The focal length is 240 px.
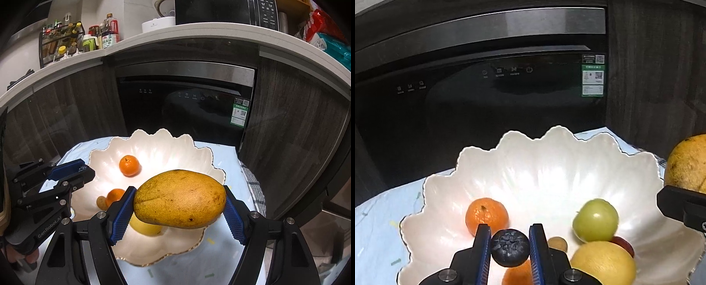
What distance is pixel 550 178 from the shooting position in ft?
1.00

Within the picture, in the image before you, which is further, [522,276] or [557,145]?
[557,145]

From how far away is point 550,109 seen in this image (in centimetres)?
47.5

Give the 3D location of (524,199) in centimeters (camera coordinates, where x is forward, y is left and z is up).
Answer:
(29.0, 0.8, -7.1)

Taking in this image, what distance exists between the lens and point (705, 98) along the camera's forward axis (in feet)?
1.45

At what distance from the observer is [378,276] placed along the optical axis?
0.20 meters

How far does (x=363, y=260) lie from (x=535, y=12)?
45.8cm

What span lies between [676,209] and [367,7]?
0.52 meters

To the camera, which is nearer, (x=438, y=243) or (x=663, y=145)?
(x=438, y=243)

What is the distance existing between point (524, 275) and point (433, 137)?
420 mm

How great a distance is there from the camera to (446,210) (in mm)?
242

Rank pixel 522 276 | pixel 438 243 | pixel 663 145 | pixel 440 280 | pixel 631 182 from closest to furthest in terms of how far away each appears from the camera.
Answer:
pixel 440 280
pixel 522 276
pixel 438 243
pixel 631 182
pixel 663 145

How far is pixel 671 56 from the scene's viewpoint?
0.40 m

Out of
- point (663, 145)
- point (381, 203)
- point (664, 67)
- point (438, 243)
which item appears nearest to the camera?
point (438, 243)

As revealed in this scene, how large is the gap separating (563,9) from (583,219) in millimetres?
338

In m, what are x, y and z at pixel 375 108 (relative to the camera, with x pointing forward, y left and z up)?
(0.461, 0.356, 0.090)

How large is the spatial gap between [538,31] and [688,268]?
0.40 metres

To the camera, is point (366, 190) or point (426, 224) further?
point (366, 190)

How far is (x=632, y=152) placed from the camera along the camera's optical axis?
0.36 metres

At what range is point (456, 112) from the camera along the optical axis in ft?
1.57

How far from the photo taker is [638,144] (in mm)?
518

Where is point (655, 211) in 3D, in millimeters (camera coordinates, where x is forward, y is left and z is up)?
(228, -140, -72)

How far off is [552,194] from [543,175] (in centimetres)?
2.7
